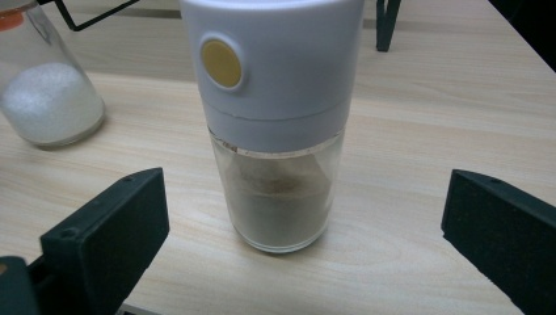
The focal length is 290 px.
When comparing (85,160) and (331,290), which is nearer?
(331,290)

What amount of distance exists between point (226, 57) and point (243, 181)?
4.9 cm

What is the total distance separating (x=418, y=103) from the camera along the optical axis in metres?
0.260

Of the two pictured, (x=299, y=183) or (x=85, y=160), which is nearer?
(x=299, y=183)

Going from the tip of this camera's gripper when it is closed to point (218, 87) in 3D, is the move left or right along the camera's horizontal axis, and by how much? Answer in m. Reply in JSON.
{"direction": "left", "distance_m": 0.024}

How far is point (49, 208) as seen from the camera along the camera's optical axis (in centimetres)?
18.2

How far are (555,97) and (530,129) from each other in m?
0.069

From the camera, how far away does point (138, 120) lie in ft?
0.842

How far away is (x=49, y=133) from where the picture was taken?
217mm

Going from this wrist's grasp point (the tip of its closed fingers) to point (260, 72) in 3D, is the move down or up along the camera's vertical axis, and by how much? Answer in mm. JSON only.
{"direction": "up", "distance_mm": 27}

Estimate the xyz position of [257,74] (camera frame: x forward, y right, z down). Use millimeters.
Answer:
(69, -5, -20)

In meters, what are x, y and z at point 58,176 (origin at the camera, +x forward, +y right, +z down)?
(0.204, -0.158, 0.014)

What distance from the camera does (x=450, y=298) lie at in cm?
12.9

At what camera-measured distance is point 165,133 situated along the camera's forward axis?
0.240 metres

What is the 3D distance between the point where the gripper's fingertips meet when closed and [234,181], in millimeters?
26

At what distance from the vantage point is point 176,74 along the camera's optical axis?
325mm

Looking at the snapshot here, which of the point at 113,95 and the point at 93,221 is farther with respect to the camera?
the point at 113,95

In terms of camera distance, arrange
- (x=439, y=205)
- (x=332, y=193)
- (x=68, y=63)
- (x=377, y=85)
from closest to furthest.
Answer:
(x=332, y=193)
(x=439, y=205)
(x=68, y=63)
(x=377, y=85)

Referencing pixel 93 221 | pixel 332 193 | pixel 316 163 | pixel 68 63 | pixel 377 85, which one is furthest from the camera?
pixel 377 85

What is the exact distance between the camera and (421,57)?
13.09 inches

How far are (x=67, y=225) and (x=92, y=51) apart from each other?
1.351 feet

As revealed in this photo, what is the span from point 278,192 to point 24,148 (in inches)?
9.56

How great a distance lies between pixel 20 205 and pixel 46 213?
0.076 ft

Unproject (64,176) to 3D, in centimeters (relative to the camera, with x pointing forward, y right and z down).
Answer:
(20.4, -15.3, 1.4)

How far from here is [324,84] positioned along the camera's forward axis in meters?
0.075

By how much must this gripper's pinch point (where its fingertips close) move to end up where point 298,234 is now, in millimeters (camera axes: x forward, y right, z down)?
(16, 1, 28)

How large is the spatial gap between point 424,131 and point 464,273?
0.121 m
